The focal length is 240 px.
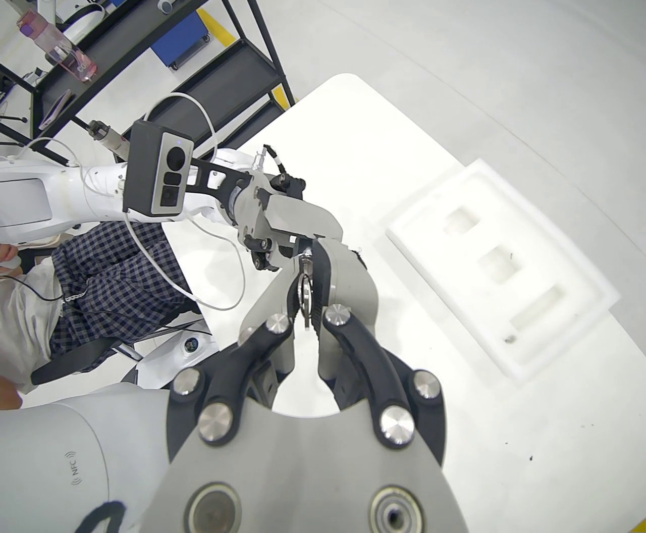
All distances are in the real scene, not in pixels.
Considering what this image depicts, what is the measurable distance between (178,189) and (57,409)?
36.7cm

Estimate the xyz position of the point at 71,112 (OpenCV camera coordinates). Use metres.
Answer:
(-0.712, -0.427, 0.644)

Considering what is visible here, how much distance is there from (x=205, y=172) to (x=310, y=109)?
0.438 meters

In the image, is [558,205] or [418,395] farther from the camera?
[558,205]

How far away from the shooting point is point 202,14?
1.929 meters

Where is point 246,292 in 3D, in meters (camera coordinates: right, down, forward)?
(-0.143, 0.074, 0.501)

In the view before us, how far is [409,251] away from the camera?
1.342ft

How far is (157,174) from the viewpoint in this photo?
0.587 ft

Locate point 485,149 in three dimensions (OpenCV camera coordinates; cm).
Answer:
(81.4, -51.5, 108.8)

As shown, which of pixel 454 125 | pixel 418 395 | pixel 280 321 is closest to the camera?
pixel 418 395

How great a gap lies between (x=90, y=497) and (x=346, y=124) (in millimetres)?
743

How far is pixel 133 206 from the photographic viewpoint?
0.615ft

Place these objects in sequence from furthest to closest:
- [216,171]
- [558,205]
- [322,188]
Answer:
[558,205] > [322,188] > [216,171]

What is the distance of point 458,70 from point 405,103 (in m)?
0.354

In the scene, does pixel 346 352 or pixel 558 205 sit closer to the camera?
pixel 346 352

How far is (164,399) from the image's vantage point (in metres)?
0.432

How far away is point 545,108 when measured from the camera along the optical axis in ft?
3.474

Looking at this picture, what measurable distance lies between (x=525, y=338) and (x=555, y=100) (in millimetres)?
1444

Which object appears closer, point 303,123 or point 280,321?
point 280,321

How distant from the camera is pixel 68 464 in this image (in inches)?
9.56

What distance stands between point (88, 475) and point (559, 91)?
2.031 m

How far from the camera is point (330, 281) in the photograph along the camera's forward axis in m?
0.099

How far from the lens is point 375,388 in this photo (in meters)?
0.063
